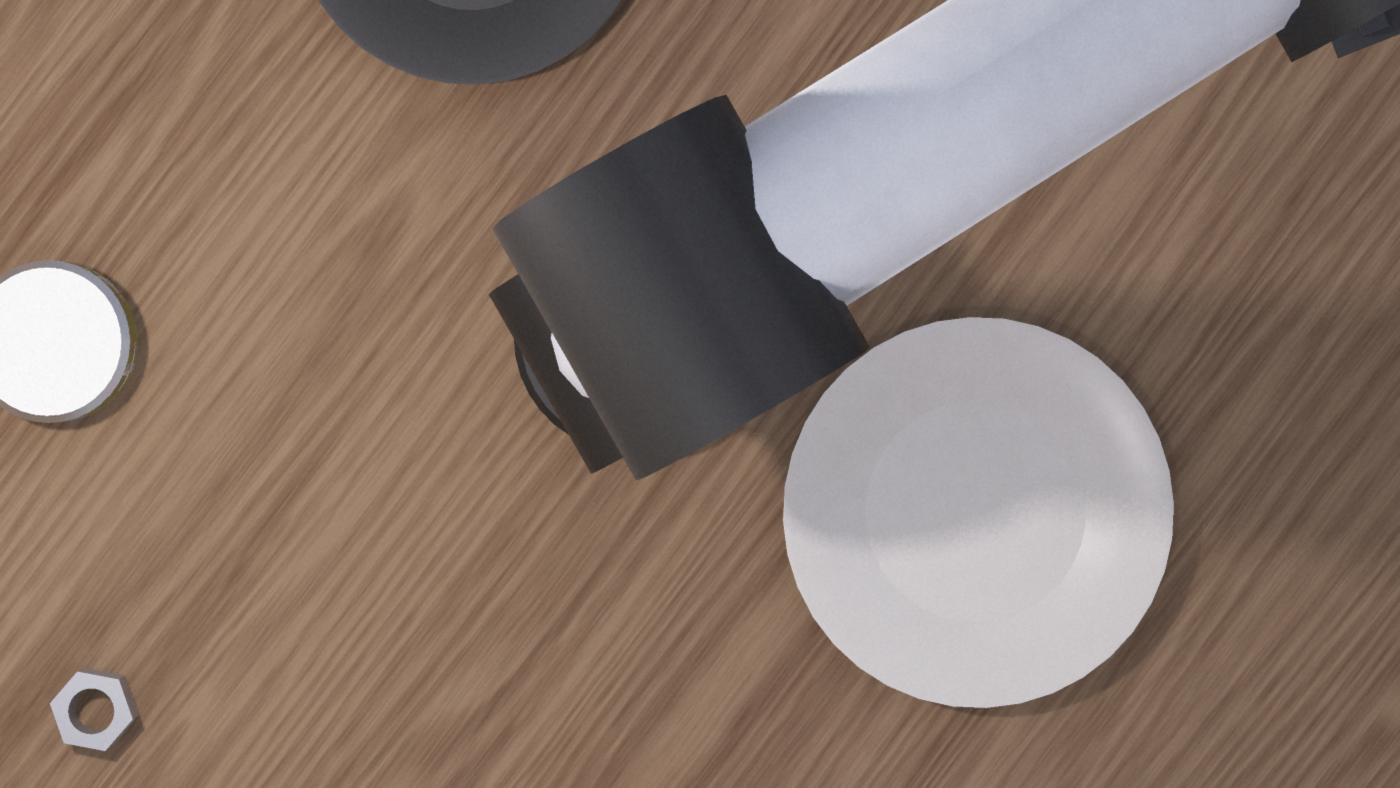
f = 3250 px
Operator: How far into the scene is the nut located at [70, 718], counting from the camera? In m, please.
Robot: The depth of the nut located at [70, 718] is 1.72 m.
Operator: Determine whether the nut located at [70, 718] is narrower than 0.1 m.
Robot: Yes
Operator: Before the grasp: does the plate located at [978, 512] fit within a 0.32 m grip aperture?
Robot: Yes
